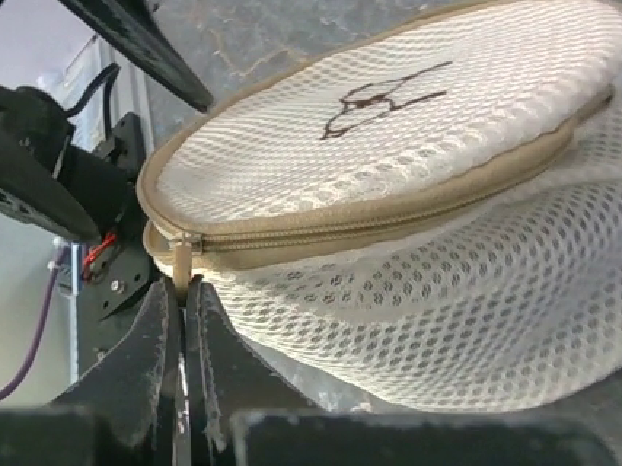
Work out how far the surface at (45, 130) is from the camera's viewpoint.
about 424 mm
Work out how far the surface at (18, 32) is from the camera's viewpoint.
about 693 mm
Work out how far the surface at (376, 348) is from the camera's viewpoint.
about 185 mm
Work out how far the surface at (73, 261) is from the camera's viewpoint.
about 553 mm
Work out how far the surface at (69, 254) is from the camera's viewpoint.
about 561 mm
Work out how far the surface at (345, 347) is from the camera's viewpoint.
about 181 mm
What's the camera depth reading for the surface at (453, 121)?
about 162 mm
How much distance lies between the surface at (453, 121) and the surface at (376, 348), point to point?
about 66 mm
